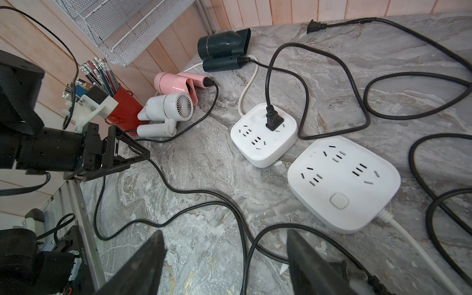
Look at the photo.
How far forward is the black plug located at (274, 119), measured from the fingertips along where the gripper points? Round it. Write numbers in words. Nineteen centimetres.
What's the depth to the white square power strip located at (343, 181)? Round it. Write numbers in words. Twenty centimetres.
gripper has to go right for the white square power strip located at (343, 181)? Yes or no? Yes.
Could you work out how far sideways the hand must move to line up with the black plug located at (274, 119)? Round it. Write numbers in words. Right by seven centimetres.
